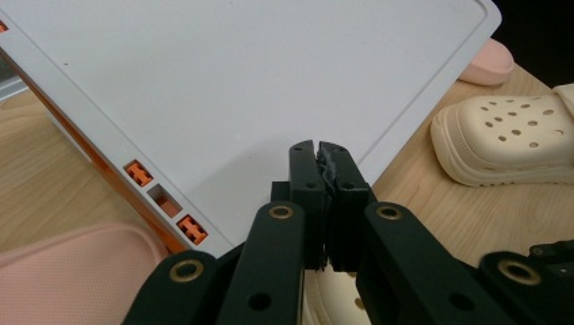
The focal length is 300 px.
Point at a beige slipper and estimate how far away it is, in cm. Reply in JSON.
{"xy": [502, 136], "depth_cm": 30.2}
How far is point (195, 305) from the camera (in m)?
0.050
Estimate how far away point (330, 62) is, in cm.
14.3
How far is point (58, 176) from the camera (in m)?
0.253
